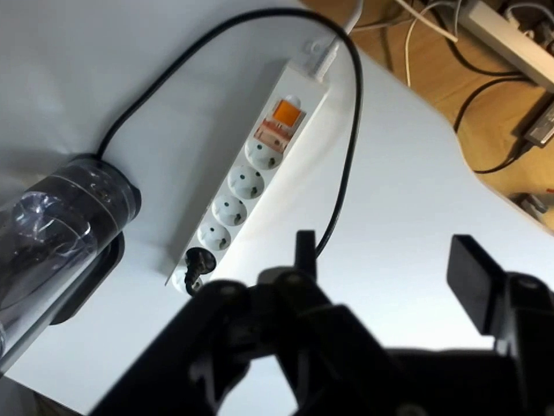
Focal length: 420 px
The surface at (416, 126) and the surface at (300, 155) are 12.8 centimeters apart.
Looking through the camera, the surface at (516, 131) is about 111.3 centimeters away.
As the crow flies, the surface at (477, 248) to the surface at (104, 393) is 78.4 centimeters.
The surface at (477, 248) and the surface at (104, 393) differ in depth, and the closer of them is the surface at (477, 248).
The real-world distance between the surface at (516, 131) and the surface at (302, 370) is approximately 122.4 centimeters.
